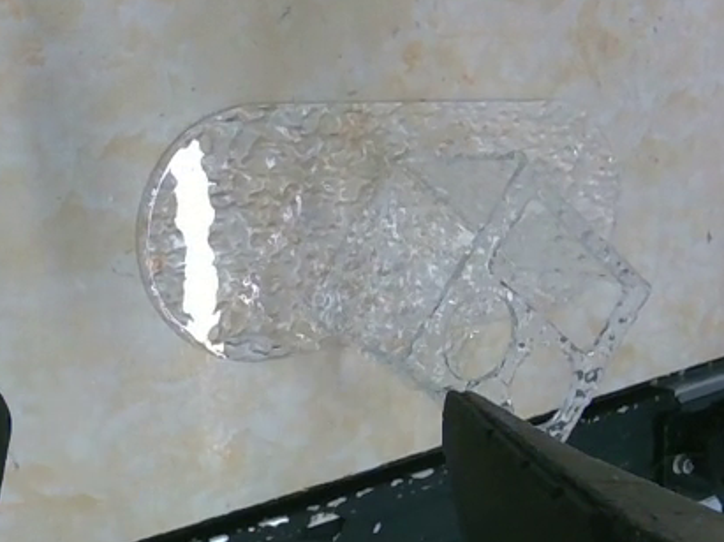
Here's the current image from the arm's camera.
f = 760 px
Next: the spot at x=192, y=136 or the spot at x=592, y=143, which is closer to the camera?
spot at x=192, y=136
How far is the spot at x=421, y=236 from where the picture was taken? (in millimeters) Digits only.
405
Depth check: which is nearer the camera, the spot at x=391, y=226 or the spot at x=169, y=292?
spot at x=169, y=292
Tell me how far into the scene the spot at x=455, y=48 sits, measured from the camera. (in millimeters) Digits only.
405
